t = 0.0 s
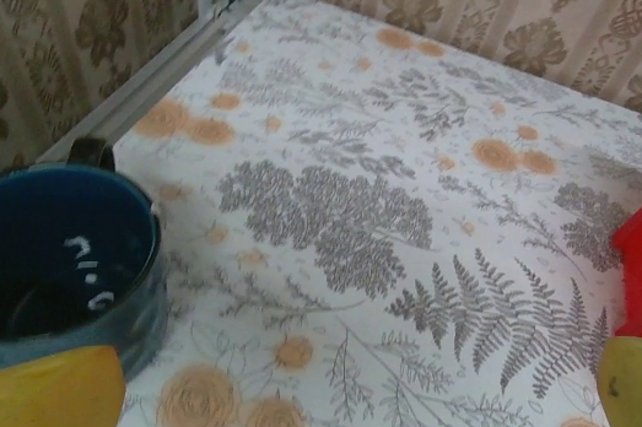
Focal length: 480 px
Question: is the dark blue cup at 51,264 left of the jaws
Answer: yep

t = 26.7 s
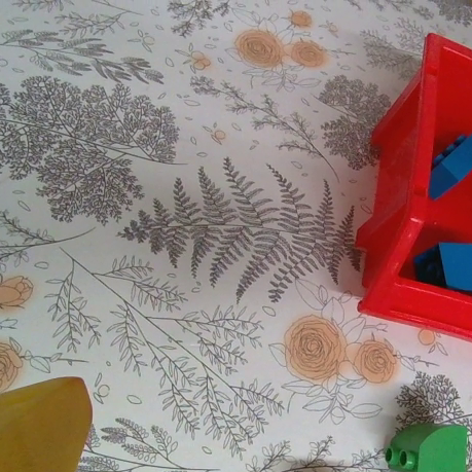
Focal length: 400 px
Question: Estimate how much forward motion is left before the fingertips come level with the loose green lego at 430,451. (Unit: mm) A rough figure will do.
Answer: 74

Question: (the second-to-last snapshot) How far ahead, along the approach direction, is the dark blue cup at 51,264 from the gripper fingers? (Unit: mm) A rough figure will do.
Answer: 135

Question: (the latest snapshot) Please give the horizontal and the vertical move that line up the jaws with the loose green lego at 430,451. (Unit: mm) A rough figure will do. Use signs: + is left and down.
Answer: (-78, +119)

